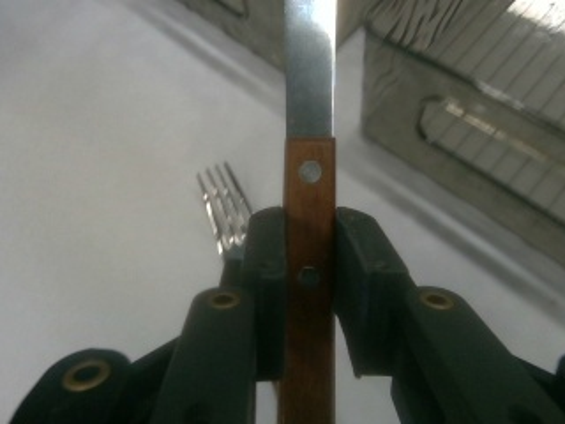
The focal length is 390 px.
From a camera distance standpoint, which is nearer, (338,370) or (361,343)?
(361,343)

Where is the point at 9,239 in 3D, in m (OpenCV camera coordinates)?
(-0.162, 0.016, 0.223)

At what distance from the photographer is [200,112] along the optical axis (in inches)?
9.27

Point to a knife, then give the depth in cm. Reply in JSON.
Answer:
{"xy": [308, 133], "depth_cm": 8.6}

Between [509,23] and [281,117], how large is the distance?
0.143 m

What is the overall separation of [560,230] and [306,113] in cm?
13.0

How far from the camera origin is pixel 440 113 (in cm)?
15.3

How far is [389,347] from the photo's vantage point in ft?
0.235

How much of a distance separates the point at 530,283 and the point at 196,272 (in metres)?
0.161

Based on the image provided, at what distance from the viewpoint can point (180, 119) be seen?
23.6 centimetres

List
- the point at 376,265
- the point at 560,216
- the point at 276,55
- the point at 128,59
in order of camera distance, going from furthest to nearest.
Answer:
the point at 128,59 → the point at 276,55 → the point at 560,216 → the point at 376,265

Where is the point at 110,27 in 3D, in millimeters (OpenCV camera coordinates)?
(-123, -132, 271)

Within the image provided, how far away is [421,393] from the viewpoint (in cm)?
6.1

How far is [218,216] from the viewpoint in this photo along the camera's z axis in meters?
0.211

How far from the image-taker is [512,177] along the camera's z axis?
6.15 inches

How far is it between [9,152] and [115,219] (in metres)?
0.097

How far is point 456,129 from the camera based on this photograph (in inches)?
6.11

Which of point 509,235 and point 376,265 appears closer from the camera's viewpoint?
point 376,265
